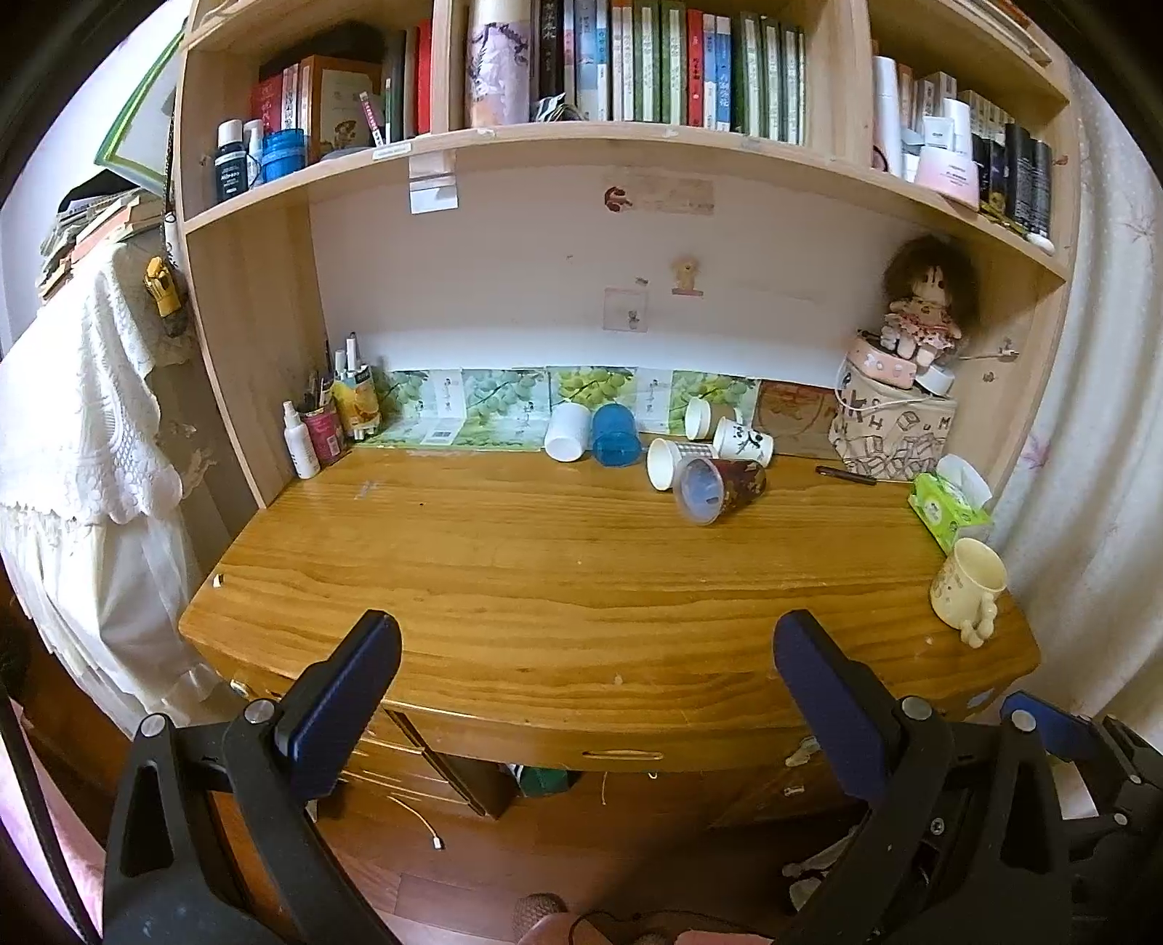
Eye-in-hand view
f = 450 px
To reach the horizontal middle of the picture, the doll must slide left.
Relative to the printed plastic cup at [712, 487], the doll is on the right in the image.
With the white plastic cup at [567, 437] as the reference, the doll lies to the right in the picture.
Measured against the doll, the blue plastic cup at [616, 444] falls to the left in the image.
